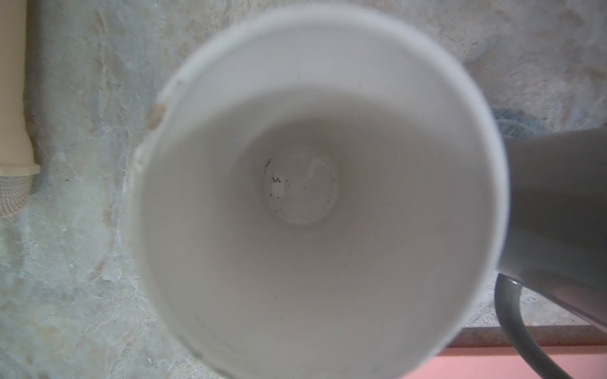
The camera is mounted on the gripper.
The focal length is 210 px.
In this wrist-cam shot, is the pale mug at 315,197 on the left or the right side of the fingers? right
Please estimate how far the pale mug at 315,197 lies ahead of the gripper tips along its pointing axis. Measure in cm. 6.9
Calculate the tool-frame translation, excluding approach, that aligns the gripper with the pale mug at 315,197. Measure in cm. right 1.4, up 2.2
